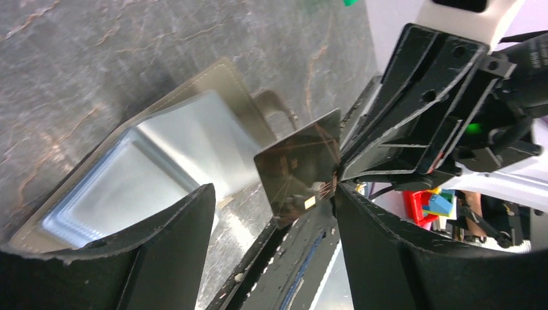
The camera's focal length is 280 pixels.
[request] depth from camera for the point at [148, 63]
Measure in centimetres. Round it. Spell it out.
[reply] nineteen centimetres
[request] Distance of the point at [56, 220] from the lens in centimetres? Round it. Spell it out.
[reply] fourteen centimetres
[request] How far back from the lens is the point at [126, 178] in centimetres? Round it. Spell it out.
[reply] seventeen centimetres
